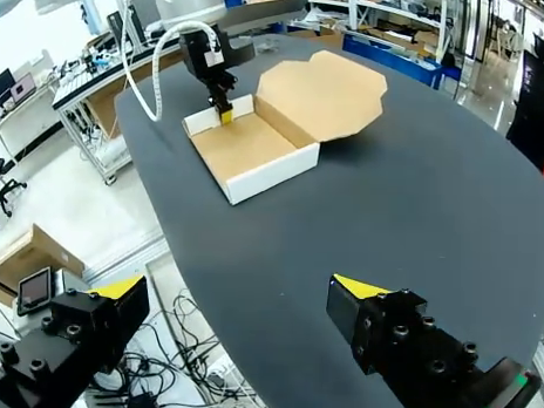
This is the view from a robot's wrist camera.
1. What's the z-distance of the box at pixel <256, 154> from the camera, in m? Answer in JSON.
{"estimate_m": 0.390}
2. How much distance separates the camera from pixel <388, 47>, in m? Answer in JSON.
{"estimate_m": 2.010}
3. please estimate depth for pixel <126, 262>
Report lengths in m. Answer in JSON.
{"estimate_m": 1.090}
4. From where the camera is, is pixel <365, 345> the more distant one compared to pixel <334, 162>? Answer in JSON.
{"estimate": false}
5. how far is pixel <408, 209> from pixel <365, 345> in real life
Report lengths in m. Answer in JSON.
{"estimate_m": 0.271}
